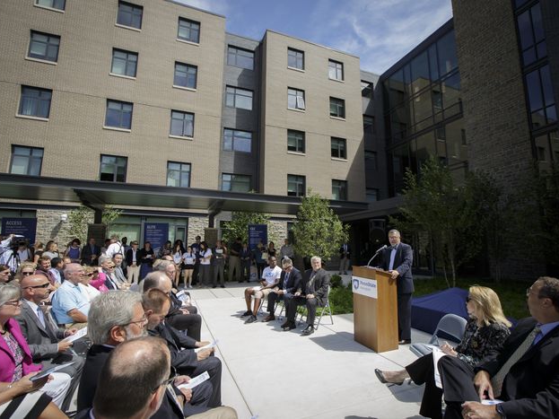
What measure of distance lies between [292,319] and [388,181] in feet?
65.1

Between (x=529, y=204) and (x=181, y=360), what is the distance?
13097 millimetres

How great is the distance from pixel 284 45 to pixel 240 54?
3.51 meters

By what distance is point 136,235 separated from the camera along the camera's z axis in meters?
18.1

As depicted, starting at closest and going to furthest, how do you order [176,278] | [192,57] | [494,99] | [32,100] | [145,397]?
1. [145,397]
2. [176,278]
3. [494,99]
4. [32,100]
5. [192,57]

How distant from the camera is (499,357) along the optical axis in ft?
8.47

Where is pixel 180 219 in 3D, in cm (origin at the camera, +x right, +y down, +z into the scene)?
(-642, 64, 1901)

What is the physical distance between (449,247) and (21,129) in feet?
73.3

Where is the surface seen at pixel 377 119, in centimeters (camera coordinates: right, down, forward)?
(841, -769, 2454)

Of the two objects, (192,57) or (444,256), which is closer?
(444,256)

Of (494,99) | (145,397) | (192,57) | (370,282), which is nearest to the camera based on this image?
(145,397)

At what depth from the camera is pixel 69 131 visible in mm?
17148

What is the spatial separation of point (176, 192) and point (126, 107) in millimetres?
10206

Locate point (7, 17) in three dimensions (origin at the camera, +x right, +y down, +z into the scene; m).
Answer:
(-15.52, -10.98, 16.88)

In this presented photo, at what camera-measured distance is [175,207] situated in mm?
17249

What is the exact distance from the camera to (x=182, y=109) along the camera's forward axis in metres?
19.6

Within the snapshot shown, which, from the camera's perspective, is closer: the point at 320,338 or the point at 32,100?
the point at 320,338

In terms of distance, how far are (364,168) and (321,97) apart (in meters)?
6.70

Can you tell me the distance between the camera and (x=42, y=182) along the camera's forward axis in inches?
431

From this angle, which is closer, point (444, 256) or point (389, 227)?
point (444, 256)

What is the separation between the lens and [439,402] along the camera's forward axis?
8.66ft

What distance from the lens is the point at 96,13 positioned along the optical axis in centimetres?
1863

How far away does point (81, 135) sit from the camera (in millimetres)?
17322
